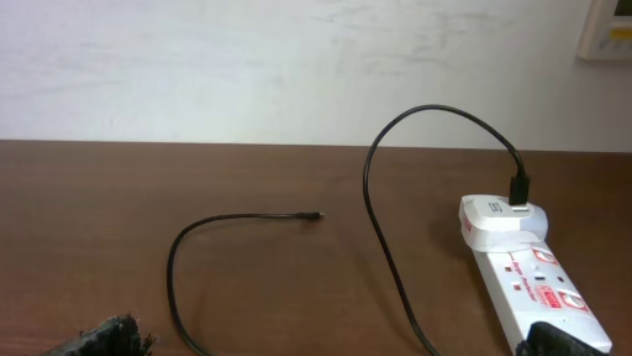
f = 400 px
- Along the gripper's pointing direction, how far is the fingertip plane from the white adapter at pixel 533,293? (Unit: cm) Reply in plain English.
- The white adapter at pixel 533,293 lies ahead of the gripper tips, along the gripper axis, by 18.2 cm.
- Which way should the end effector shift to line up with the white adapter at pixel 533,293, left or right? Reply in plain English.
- To grasp the white adapter at pixel 533,293, the jaws have to slide right.
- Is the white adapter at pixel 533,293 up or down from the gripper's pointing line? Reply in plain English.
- To aim directly at the white adapter at pixel 533,293, the end effector must shift, in its own frame, down.
